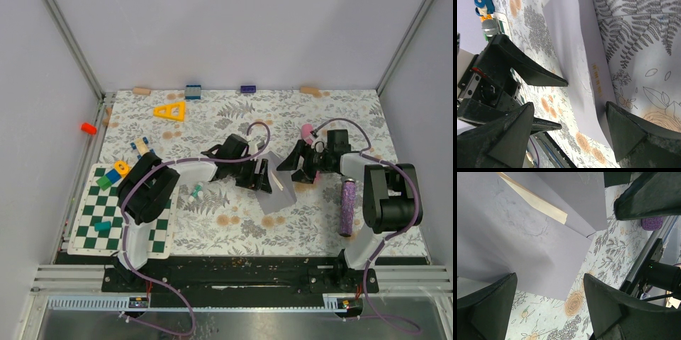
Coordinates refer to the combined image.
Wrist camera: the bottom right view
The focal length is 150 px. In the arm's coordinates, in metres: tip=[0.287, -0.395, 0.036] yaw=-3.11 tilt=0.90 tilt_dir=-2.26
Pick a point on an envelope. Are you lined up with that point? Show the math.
Envelope: pixel (492, 231)
Going straight down, the gripper lands at: (534, 270)
Error right in the picture ≈ -0.043 m
Error up in the picture ≈ 0.045 m
Picture right, in the arm's axes = (cos(yaw), sin(yaw)) = (cos(-3.11), sin(-3.11)) = (-1.000, -0.032)
Picture up, in the arm's axes = (-sin(yaw), cos(yaw)) = (0.032, -1.000)
Move = error right × picture right + error up × picture up = -0.043 × (-1.000, -0.032) + 0.045 × (0.032, -1.000) = (0.044, -0.044) m
Goal = tip + move = (0.287, -0.395) + (0.044, -0.044) = (0.331, -0.439) m
Length of the move = √(0.044² + (-0.044)²) = 0.062 m
Lined up (within 0.02 m)? 0.062 ≥ 0.02, so no
